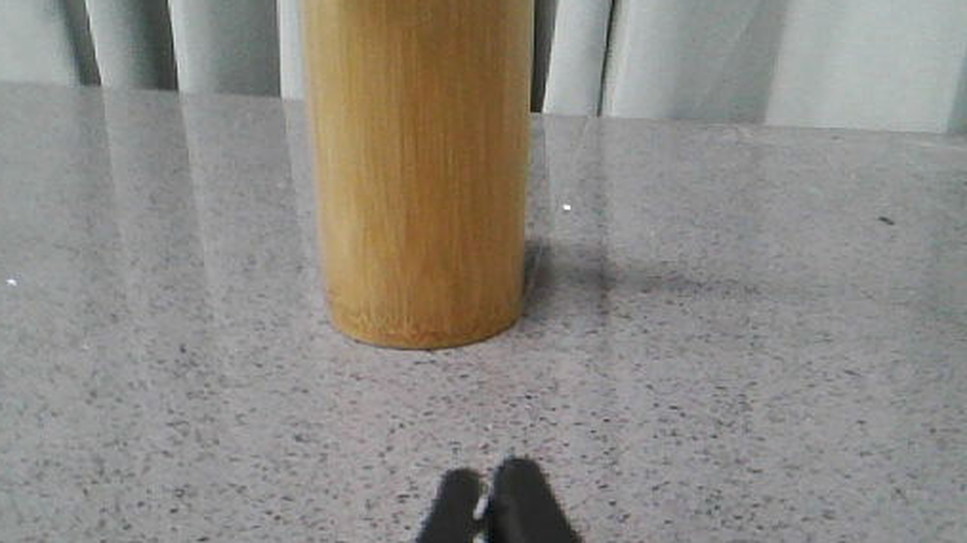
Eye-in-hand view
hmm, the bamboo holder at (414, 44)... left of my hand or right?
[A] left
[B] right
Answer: A
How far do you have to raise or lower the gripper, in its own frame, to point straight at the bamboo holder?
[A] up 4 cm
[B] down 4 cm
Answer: A
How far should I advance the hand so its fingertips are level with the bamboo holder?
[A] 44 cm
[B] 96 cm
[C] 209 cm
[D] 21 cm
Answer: D
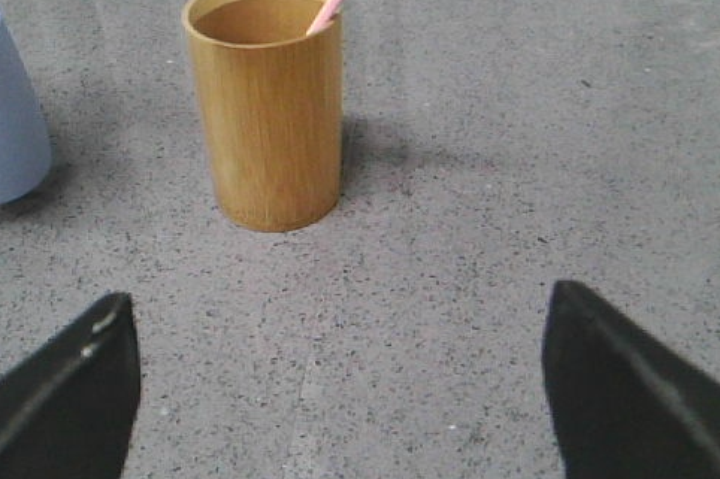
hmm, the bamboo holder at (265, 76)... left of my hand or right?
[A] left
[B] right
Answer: A
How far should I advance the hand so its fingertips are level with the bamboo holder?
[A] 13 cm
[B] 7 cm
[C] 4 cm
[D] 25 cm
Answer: D
